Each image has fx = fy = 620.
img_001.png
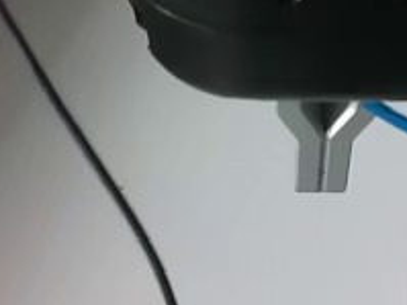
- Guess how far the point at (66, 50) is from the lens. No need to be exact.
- Estimated at 6 ft.
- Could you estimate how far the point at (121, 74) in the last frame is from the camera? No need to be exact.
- It's roughly 5 ft from the lens.
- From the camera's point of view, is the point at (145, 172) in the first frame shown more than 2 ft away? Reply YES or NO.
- YES
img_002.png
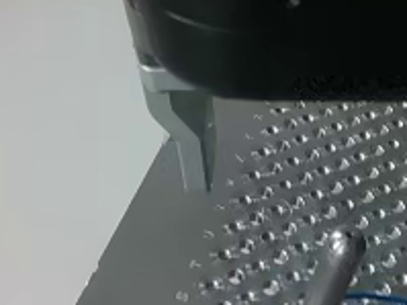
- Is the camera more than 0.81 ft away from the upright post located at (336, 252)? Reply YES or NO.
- NO
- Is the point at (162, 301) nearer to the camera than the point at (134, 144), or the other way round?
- The point at (162, 301) is in front.
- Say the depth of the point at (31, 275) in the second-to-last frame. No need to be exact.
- It's 4 ft away.
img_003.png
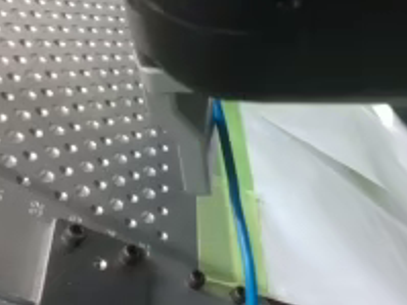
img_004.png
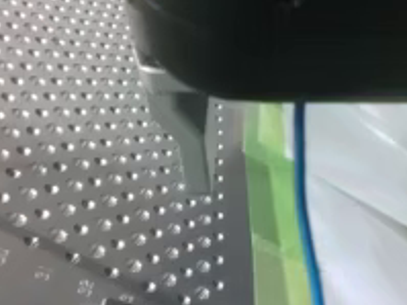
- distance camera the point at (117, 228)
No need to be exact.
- 1 ft from the camera.
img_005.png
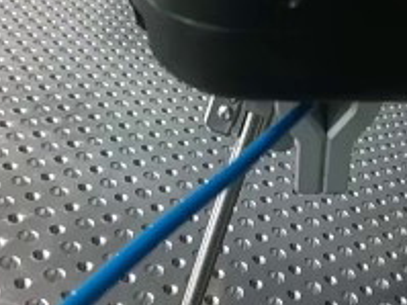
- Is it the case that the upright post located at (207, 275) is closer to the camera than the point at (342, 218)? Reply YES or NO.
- YES
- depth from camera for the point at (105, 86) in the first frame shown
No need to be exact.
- 5 ft.
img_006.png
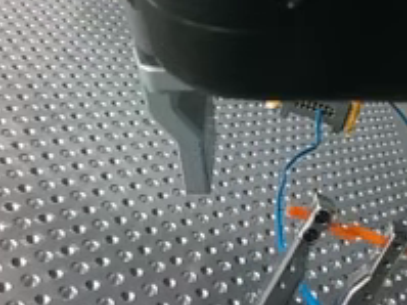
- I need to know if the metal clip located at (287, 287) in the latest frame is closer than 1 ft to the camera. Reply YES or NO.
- YES
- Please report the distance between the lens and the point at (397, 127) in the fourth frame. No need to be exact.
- Estimated at 3 ft.
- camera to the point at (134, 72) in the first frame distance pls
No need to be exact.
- 5 ft or so.
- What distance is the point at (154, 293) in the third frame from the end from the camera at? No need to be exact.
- Its depth is about 1 ft.
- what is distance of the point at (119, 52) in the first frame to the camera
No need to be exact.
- Its depth is about 5 ft.
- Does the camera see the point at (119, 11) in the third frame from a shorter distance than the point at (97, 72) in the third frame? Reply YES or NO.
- NO
